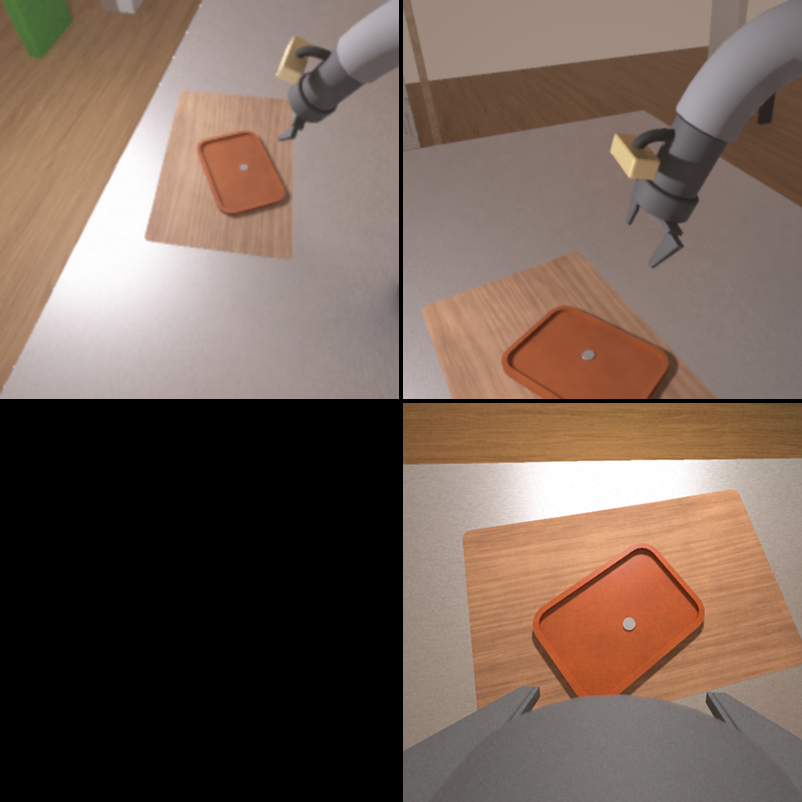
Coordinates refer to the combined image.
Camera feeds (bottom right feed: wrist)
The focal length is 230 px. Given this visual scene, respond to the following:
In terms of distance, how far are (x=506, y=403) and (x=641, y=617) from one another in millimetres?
1505

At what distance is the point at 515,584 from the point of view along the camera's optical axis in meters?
0.335

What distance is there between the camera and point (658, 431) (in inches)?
47.48

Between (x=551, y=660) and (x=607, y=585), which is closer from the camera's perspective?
(x=551, y=660)

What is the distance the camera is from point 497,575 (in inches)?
13.28

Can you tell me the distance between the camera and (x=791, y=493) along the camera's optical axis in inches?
15.33

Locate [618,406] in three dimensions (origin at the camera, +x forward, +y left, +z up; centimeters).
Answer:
(124.3, -9.0, 108.1)

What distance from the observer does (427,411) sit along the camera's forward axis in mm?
1192

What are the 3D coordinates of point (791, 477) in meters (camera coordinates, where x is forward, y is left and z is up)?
(0.398, -0.348, 0.230)

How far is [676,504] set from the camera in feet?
1.233

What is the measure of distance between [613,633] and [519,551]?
0.187 meters

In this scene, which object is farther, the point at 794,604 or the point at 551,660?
the point at 794,604

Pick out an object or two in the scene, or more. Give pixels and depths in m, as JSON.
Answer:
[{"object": "coin", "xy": [628, 623], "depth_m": 0.318}, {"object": "tray", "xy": [599, 616], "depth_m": 0.322}]

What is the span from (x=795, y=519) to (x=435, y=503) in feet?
1.946

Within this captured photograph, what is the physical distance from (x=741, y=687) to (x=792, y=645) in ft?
0.345

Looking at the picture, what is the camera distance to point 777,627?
1.070ft

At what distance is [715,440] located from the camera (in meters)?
1.202
